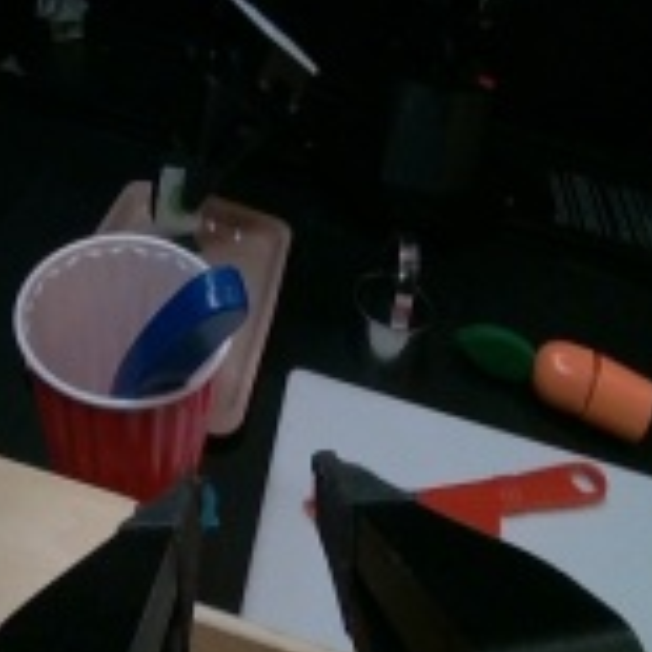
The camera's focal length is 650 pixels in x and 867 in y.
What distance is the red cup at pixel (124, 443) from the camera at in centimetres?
~25 centimetres.
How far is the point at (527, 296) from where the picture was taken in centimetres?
~52 centimetres.
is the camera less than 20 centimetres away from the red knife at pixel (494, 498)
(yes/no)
No.
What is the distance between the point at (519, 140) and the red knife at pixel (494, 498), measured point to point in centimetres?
~41 centimetres.
